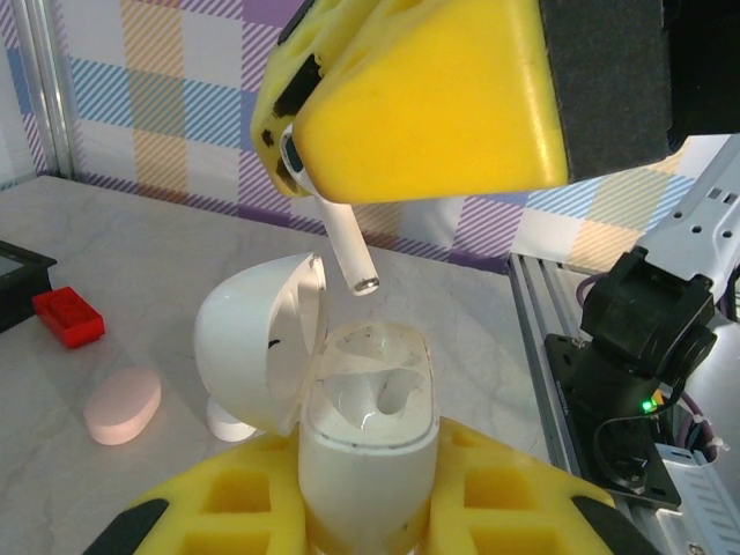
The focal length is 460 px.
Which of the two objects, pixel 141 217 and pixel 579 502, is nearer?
pixel 579 502

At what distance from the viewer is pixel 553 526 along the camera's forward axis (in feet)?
0.18

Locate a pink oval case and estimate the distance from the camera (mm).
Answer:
(121, 405), 318 mm

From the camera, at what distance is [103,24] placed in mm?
636

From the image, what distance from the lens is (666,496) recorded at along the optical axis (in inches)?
13.52

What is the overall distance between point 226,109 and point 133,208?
0.20 metres

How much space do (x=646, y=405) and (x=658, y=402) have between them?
0.07 metres

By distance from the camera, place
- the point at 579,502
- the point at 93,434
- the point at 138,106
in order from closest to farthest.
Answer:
the point at 579,502 → the point at 93,434 → the point at 138,106

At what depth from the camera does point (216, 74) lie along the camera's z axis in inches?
25.48

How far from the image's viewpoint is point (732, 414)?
454 mm

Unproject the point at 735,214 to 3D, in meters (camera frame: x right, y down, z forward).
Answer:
(0.267, -0.046, 0.322)

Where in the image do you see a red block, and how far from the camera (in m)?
(67, 316), 0.389 m

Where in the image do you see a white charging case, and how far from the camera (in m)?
(368, 445), 0.056 m

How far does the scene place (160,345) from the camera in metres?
0.41

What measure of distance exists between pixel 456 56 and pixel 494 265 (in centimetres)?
68.8

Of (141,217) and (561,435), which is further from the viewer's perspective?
(141,217)

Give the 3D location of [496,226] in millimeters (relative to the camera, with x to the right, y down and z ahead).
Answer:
(202, -80, 689)

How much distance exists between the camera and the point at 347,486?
0.06 meters

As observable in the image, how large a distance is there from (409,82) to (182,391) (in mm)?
362

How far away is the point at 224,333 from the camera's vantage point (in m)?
0.06
